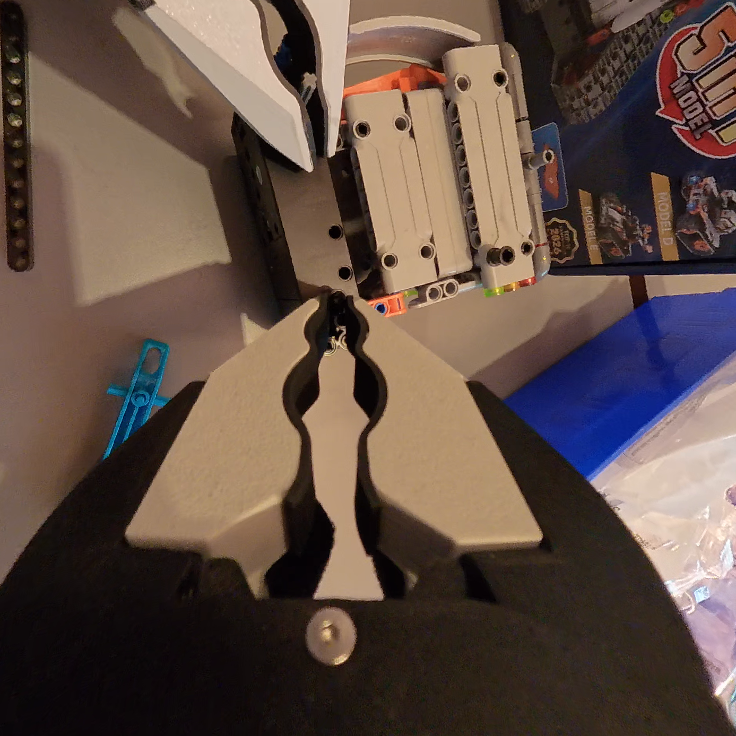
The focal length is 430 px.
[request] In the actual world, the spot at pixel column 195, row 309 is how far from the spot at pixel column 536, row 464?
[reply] 7.0 inches
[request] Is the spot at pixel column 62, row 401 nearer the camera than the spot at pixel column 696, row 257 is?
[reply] yes
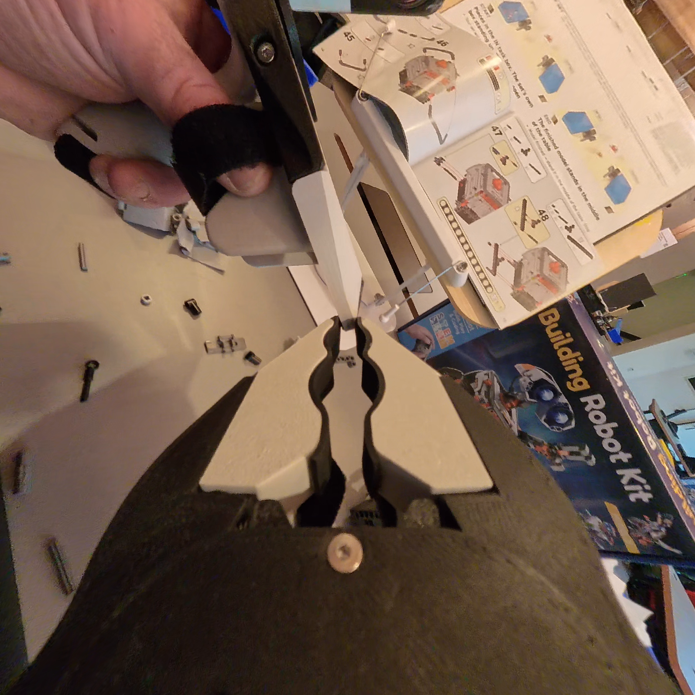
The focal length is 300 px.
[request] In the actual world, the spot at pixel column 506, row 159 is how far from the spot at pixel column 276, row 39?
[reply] 11.3 inches
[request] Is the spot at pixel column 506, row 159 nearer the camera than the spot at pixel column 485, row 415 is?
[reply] no
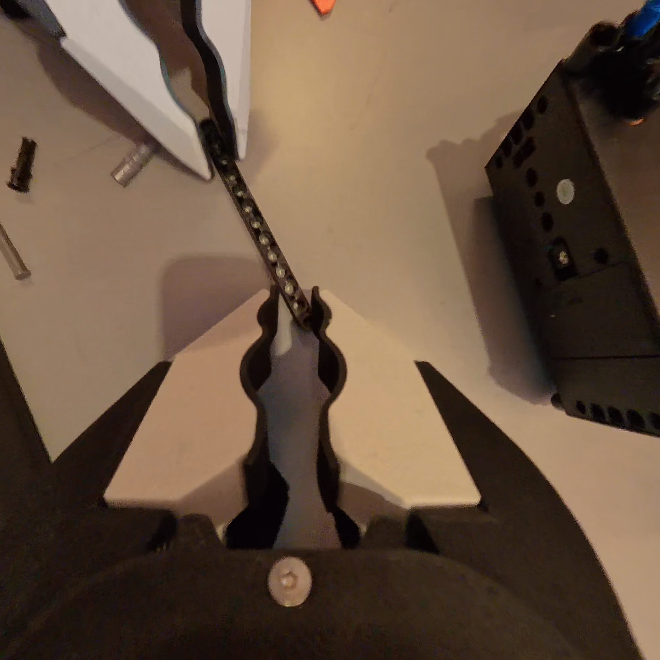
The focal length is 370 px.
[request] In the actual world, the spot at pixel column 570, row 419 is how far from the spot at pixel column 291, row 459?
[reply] 4.7 inches
